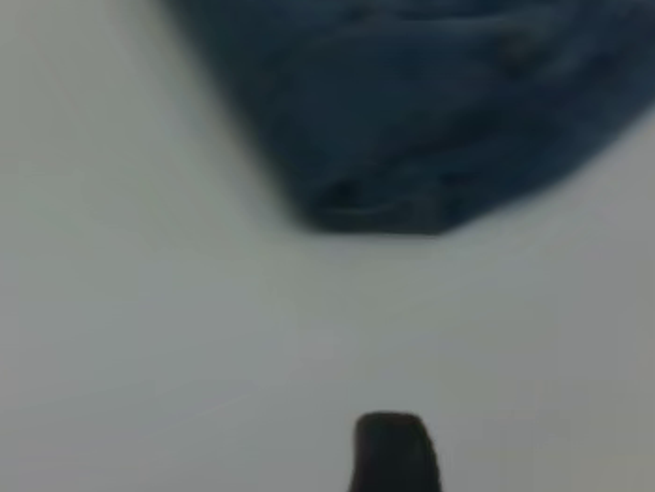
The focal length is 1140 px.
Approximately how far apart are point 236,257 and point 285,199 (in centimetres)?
4.2

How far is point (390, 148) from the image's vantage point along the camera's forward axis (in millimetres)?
525

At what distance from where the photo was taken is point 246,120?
1.832ft

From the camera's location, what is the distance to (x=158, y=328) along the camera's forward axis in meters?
0.501

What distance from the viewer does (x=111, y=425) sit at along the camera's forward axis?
0.471m

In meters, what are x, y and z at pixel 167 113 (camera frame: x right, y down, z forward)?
(-0.081, -0.068, 0.578)

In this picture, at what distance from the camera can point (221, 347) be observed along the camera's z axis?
49.8cm

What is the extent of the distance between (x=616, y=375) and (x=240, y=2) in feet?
0.820

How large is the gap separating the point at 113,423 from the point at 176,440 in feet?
0.091

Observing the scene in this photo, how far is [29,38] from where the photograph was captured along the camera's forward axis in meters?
0.602

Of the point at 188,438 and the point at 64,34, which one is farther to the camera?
the point at 64,34

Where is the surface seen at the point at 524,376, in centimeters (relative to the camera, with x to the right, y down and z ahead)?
(8.5, 5.7, 50.1)

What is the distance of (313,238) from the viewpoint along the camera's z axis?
53.6cm

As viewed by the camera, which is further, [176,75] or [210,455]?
[176,75]

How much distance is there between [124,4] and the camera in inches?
24.53

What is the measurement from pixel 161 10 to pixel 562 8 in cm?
21.6

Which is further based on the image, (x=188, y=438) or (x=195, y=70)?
(x=195, y=70)

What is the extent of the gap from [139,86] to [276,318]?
0.517ft

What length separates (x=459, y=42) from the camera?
0.531 meters

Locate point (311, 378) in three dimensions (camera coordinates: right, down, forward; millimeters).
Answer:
(-7, 57, 492)

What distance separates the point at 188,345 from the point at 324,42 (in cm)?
15.8
